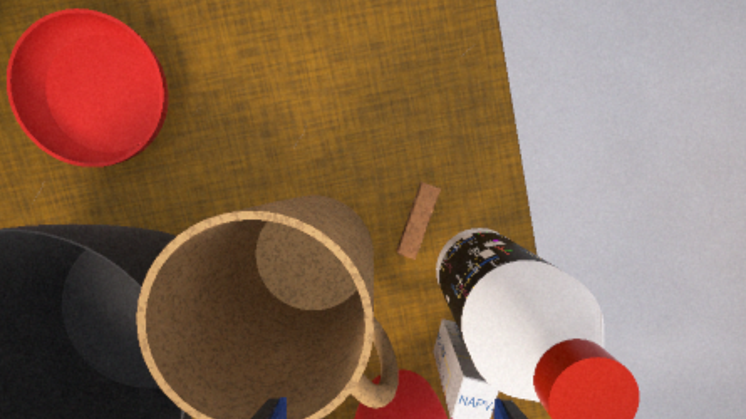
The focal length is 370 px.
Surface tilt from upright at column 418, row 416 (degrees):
1 degree
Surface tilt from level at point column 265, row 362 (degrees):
88 degrees
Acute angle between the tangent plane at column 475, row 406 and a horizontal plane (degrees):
0 degrees
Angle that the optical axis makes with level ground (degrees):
83 degrees
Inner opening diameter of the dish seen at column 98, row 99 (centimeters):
9 cm
